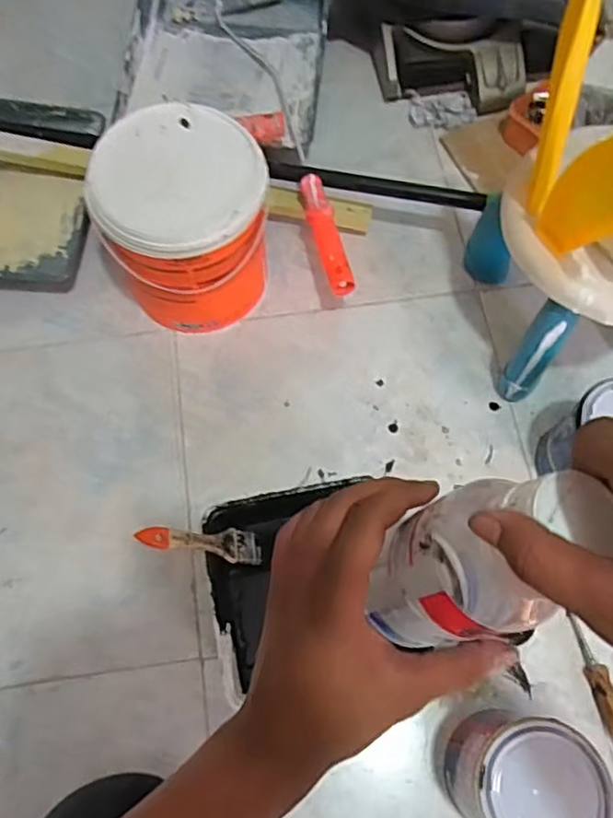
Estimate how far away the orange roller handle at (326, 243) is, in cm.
79.0
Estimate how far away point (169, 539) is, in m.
0.633
